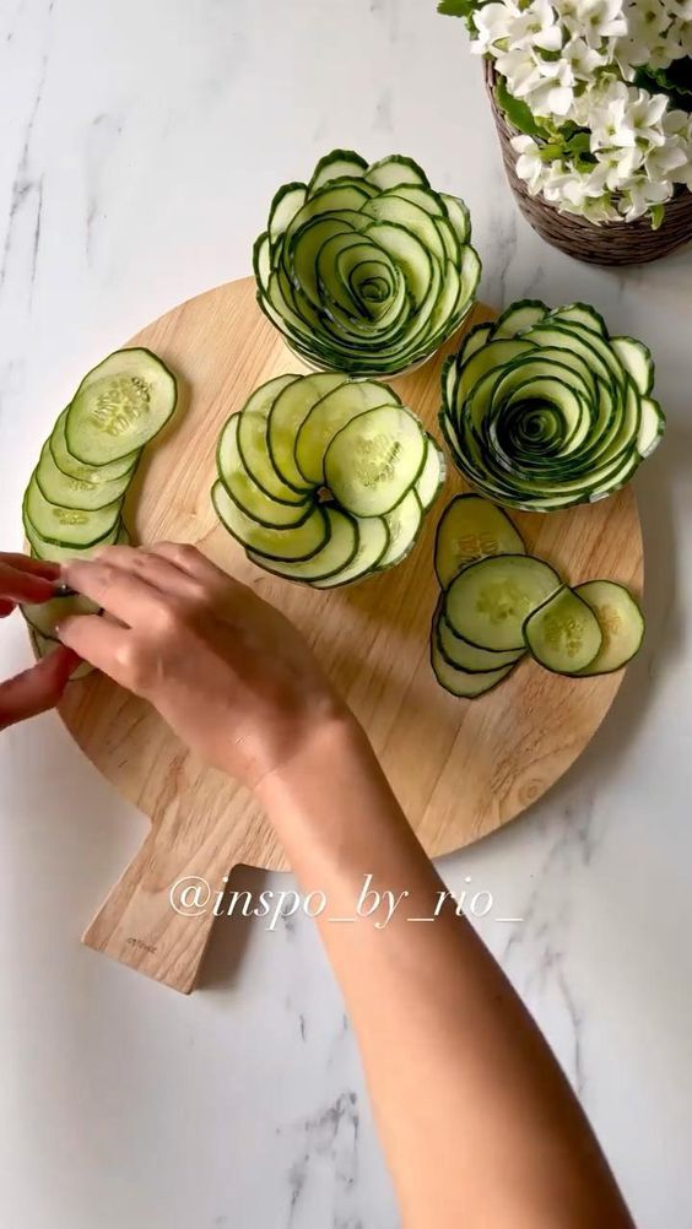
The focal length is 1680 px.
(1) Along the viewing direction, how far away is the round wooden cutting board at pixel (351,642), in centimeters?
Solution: 83.6 centimeters
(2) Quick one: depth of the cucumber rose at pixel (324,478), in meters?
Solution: 0.822 meters
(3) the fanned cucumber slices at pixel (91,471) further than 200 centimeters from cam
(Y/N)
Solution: N
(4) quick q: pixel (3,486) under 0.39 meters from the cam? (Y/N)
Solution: N
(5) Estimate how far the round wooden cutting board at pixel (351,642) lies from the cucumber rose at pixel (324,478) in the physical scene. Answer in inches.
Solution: 3.3 inches
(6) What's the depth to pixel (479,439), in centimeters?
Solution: 81.4 centimeters
